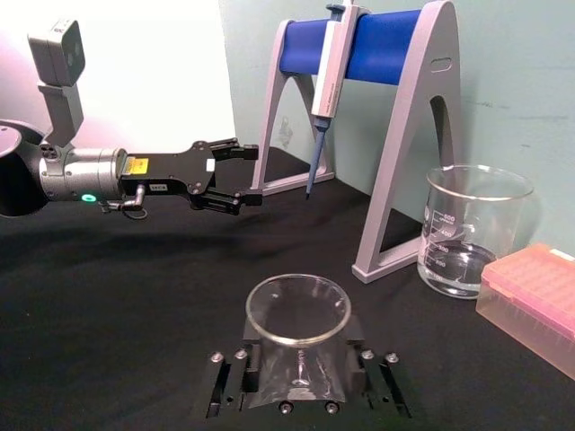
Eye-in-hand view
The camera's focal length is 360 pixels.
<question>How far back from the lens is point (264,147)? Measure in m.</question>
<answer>0.580 m</answer>
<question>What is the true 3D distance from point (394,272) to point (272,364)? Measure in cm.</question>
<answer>29.8 cm</answer>
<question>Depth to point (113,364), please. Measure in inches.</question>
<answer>12.1 in</answer>
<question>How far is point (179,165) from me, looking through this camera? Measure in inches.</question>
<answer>15.0 in</answer>
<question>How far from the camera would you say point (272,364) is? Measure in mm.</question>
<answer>141 mm</answer>
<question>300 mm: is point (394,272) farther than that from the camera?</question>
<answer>Yes</answer>
